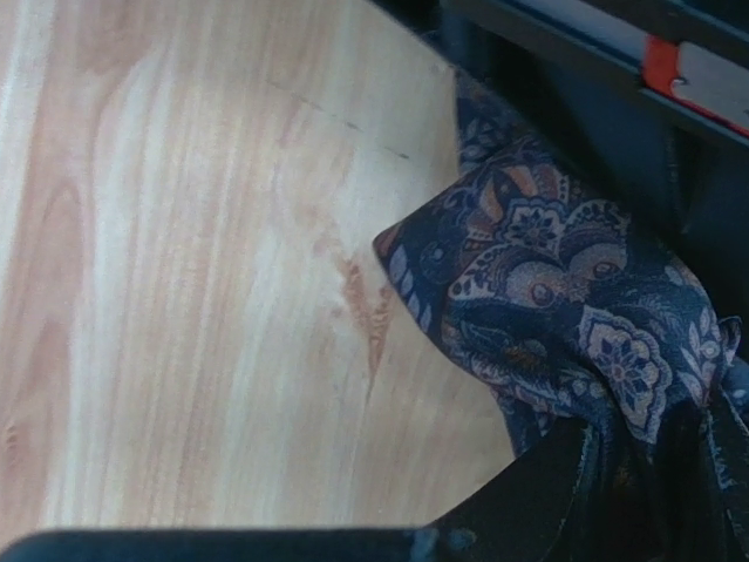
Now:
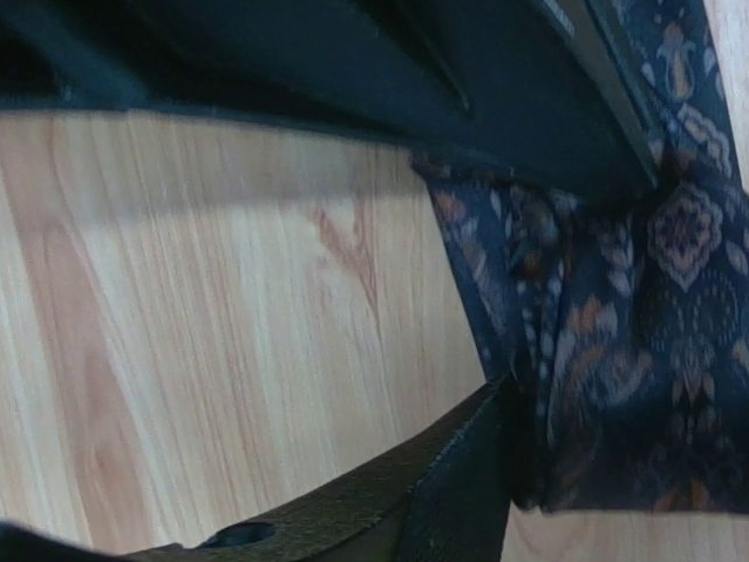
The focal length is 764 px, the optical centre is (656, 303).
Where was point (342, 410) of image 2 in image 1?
[302, 461]
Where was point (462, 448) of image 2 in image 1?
on the gripper
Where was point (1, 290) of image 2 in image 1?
out of view
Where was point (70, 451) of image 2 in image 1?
out of view
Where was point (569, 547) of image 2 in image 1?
out of view
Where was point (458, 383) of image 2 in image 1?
[430, 469]
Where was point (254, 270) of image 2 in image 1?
[265, 298]
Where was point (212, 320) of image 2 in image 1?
[200, 333]
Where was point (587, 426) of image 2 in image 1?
moved
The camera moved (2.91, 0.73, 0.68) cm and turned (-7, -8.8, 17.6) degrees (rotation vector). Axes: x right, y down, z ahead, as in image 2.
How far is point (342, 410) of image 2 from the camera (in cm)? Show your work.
Match in image 1: (302, 461)
Lens distortion: small
With the camera's turn undone = (302, 461) rotated by (7, 8.8, -17.6) degrees = (486, 436)
Parallax in x = 486 - 342 = 144 px
Pixels from centre = 486 - 656 = -170 px
Depth = (focal length · move right - pixels from centre · move ahead) / parallax = (764 · 2.91 - (-170) · 0.68) / 144 = (2223.24 - (-115.6)) / 144 = 2338.84 / 144 = 16.2 cm
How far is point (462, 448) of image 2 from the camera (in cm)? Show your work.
Match in image 1: it moves with the camera, so can't triangulate
Depth ≈ 10.7 cm
